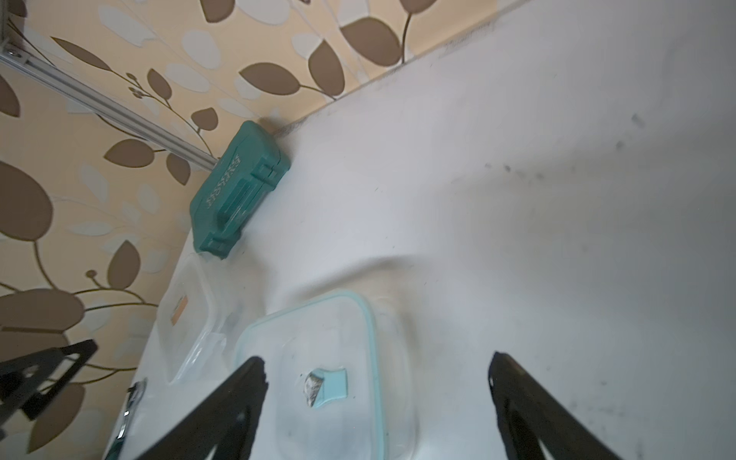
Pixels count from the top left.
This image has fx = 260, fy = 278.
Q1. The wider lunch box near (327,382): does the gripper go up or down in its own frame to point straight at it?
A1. down

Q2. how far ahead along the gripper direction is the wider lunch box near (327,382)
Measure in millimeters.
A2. 108

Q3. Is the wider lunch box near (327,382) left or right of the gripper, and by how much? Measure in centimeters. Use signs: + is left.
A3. 4.9

